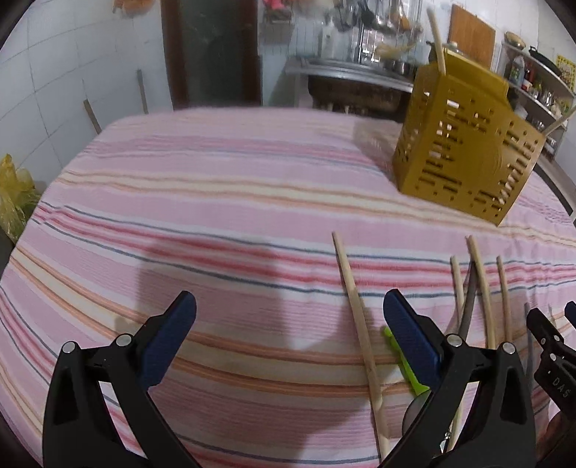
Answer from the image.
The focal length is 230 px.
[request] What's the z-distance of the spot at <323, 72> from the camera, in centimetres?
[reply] 69.2 cm
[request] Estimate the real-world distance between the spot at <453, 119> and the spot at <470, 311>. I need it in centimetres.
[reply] 15.6 cm
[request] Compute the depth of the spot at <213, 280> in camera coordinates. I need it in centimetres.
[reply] 14.1 cm
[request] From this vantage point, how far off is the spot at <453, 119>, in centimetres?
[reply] 13.9 cm
